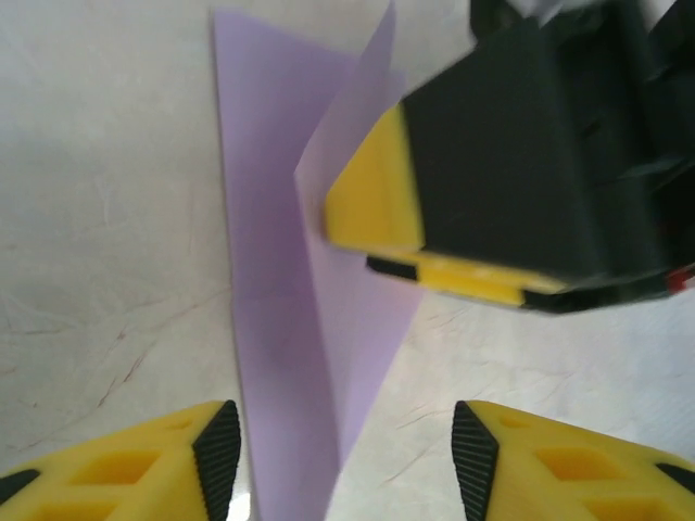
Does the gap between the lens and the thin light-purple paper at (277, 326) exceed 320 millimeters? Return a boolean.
false
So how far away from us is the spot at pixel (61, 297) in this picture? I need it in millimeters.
Roughly 114 millimeters from the viewpoint.
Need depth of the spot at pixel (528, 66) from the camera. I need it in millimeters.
The camera is 88 millimeters from the spot at pixel (528, 66).
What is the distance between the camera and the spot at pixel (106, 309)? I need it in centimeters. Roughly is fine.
It's 12 centimeters away.
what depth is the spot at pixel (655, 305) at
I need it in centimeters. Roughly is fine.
36 centimeters or so.
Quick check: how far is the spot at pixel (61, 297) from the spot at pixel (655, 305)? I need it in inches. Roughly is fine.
My estimate is 17 inches.
